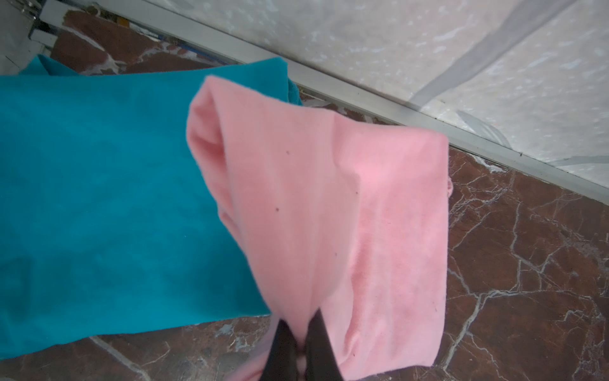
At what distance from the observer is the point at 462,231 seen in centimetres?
22.8

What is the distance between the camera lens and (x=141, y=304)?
0.145 m

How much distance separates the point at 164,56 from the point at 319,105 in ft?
0.480

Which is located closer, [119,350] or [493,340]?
[119,350]

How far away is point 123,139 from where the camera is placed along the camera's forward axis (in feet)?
0.506

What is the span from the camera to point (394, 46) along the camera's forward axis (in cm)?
18.0

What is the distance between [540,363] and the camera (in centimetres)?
23.4

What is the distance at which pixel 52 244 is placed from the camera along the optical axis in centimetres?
14.1

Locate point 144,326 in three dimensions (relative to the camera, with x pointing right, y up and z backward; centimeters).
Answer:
(-11.3, -9.1, -15.0)

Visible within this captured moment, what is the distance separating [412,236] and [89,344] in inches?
10.54

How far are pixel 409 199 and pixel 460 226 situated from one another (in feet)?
0.369

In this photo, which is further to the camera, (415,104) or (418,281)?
(415,104)

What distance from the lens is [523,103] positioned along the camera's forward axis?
0.198 metres

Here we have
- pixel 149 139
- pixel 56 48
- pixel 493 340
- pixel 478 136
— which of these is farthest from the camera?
pixel 478 136

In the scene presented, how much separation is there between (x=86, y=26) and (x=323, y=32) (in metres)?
0.204

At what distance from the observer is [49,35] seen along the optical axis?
19.0cm

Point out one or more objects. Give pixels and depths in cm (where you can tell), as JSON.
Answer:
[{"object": "teal shirt", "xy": [99, 197], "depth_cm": 14.8}, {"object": "pink shirt", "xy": [329, 197]}]

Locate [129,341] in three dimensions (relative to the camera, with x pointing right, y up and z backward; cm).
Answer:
(-14.2, -11.6, -17.4)
